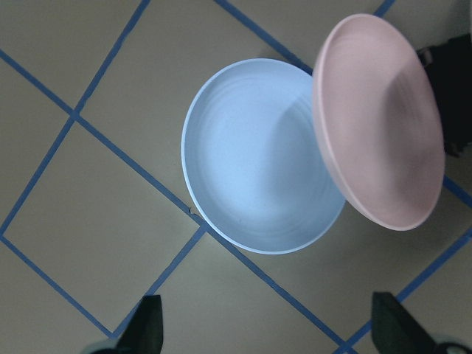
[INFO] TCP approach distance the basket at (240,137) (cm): Not in the image
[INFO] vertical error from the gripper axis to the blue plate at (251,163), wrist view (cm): up: 4.8
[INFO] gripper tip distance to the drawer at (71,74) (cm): Drawer not visible
